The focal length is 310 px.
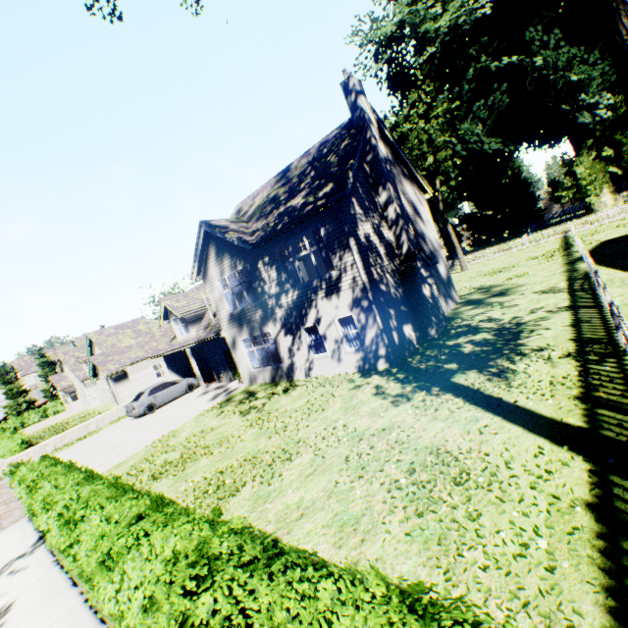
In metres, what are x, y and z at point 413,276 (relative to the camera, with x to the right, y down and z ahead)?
(4.32, -1.64, 13.62)

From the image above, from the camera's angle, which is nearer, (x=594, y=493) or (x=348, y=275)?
(x=594, y=493)

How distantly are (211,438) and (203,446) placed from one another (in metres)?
0.83

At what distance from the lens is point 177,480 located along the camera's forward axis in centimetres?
966

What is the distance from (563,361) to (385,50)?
33.5 m

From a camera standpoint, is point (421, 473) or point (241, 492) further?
point (241, 492)

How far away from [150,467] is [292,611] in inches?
437

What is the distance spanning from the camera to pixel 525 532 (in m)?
4.20

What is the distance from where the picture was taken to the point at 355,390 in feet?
37.9

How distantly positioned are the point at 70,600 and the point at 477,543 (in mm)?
7508

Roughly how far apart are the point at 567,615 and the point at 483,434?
11.3ft

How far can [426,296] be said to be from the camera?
47.6 feet

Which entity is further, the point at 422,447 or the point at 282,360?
the point at 282,360

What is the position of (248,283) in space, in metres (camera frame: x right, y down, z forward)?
(-3.43, -1.62, 16.50)

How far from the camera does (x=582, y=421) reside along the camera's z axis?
5.80 metres

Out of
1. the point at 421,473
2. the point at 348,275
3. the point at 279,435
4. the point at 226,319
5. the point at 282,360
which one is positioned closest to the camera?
the point at 421,473

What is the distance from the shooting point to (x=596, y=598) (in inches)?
129

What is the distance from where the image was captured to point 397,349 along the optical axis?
1260 centimetres

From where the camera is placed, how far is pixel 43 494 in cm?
716

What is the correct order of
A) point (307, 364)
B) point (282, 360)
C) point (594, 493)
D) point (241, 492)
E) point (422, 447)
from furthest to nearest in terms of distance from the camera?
1. point (282, 360)
2. point (307, 364)
3. point (241, 492)
4. point (422, 447)
5. point (594, 493)

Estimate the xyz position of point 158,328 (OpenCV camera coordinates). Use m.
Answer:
(-17.41, 1.59, 35.16)

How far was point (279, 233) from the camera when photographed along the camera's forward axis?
44.2ft

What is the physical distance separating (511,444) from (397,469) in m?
2.16
